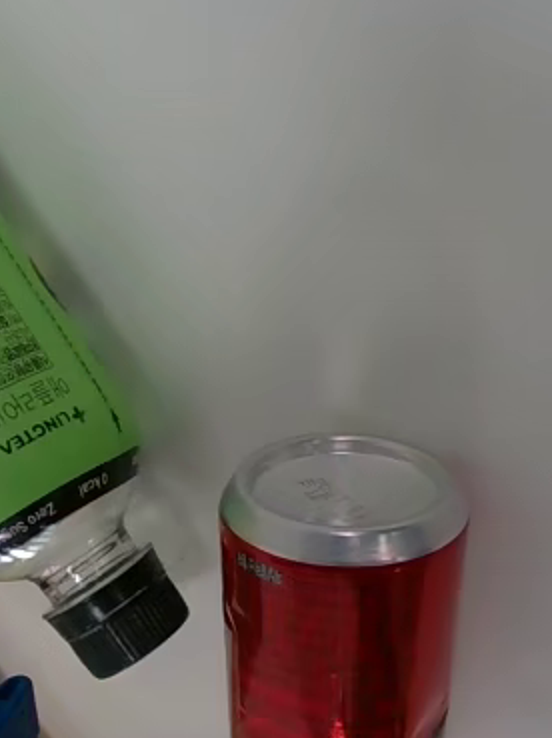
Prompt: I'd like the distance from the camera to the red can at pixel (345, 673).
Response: ~0.146 meters.

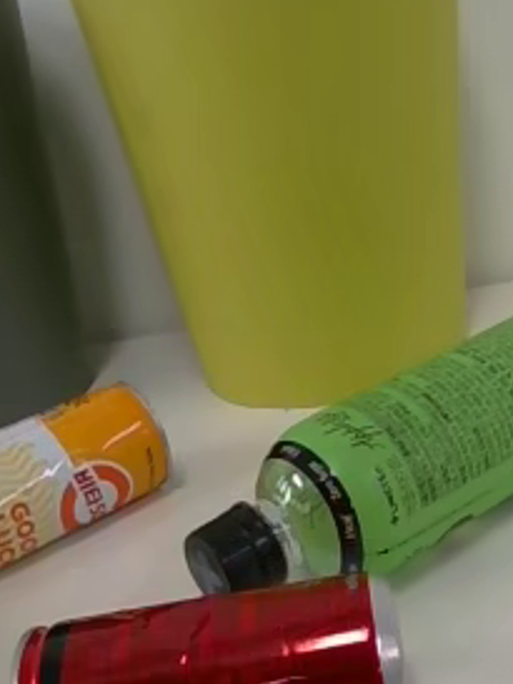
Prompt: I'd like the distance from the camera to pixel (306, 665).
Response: ~0.247 meters.

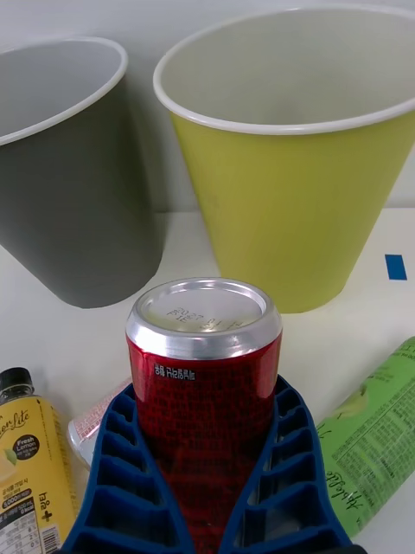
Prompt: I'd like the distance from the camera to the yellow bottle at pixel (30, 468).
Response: ~0.255 meters.

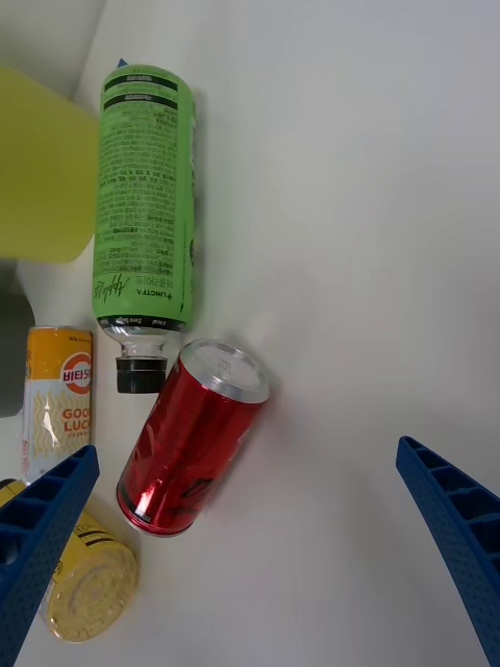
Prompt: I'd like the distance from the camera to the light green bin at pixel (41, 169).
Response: ~0.340 meters.

